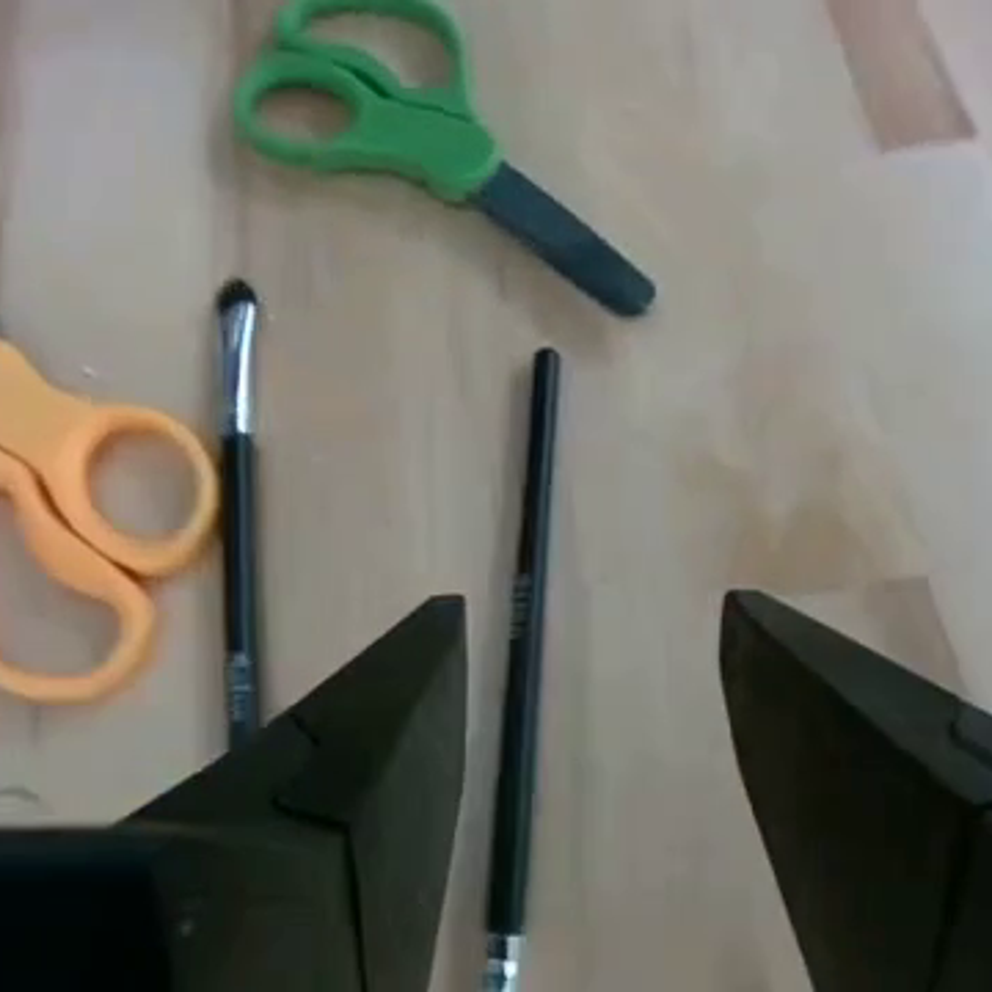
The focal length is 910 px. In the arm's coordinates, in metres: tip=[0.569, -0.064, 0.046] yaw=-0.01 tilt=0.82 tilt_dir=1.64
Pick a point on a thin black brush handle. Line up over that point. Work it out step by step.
Thin black brush handle: at (516, 783)
Spot straight below the gripper: (616, 733)
Offset right in the picture ≈ -0.017 m
Offset up in the picture ≈ -0.008 m
Picture right, in the arm's axes = (cos(yaw), sin(yaw)) = (cos(-0.01), sin(-0.01)) = (1.000, -0.010)
Picture up, in the arm's axes = (-sin(yaw), cos(yaw)) = (0.010, 1.000)
Move = offset right * picture right + offset up * picture up = -0.017 * (1.000, -0.010) + (-0.008) * (0.010, 1.000) = (-0.017, -0.008) m
New position = tip + move = (0.569, -0.064) + (-0.017, -0.008) = (0.552, -0.072) m
Length of the move = sqrt((-0.017)^2 + (-0.008)^2) = 0.019 m
Lined up before the move (within 0.02 m)? 0.019 < 0.02, so yes
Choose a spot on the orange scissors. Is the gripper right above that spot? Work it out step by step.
Orange scissors: at (20, 431)
Spot straight below the gripper: (616, 733)
Offset right in the picture ≈ -0.113 m
Offset up in the picture ≈ 0.057 m
Picture right, in the arm's axes = (cos(yaw), sin(yaw)) = (cos(-0.01), sin(-0.01)) = (1.000, -0.010)
Picture up, in the arm's axes = (-sin(yaw), cos(yaw)) = (0.010, 1.000)
Move = offset right * picture right + offset up * picture up = -0.113 * (1.000, -0.010) + 0.057 * (0.010, 1.000) = (-0.112, 0.058) m
New position = tip + move = (0.569, -0.064) + (-0.112, 0.058) = (0.457, -0.006) m
Length of the move = sqrt((-0.112)^2 + 0.058^2) = 0.126 m
Lined up (within 0.02 m)? 0.126 >= 0.02, so no
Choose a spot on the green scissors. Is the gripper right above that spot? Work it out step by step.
Green scissors: at (417, 136)
Spot straight below the gripper: (616, 733)
Offset right in the picture ≈ -0.038 m
Offset up in the picture ≈ 0.131 m
Picture right, in the arm's axes = (cos(yaw), sin(yaw)) = (cos(-0.01), sin(-0.01)) = (1.000, -0.010)
Picture up, in the arm's axes = (-sin(yaw), cos(yaw)) = (0.010, 1.000)
Move = offset right * picture right + offset up * picture up = -0.038 * (1.000, -0.010) + 0.131 * (0.010, 1.000) = (-0.037, 0.131) m
New position = tip + move = (0.569, -0.064) + (-0.037, 0.131) = (0.532, 0.067) m
Length of the move = sqrt((-0.037)^2 + 0.131^2) = 0.136 m
Lined up (within 0.02 m)? 0.136 >= 0.02, so no
